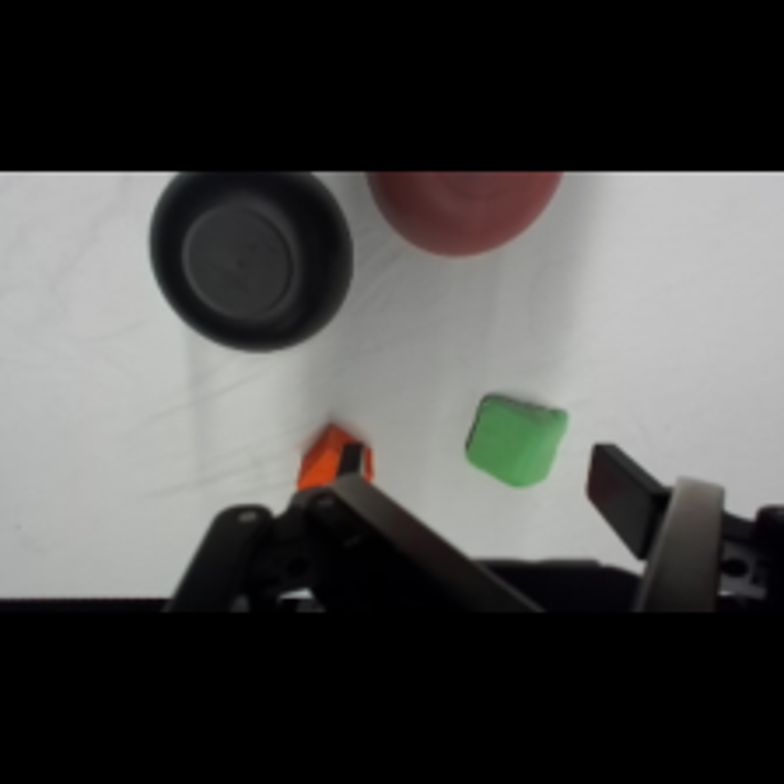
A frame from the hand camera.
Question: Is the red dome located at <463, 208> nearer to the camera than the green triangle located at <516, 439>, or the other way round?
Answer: red dome

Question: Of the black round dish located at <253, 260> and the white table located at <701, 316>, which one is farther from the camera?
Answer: white table

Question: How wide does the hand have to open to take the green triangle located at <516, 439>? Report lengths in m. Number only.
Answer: 0.087

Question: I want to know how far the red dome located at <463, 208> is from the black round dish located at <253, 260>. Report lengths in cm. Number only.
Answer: 17.8

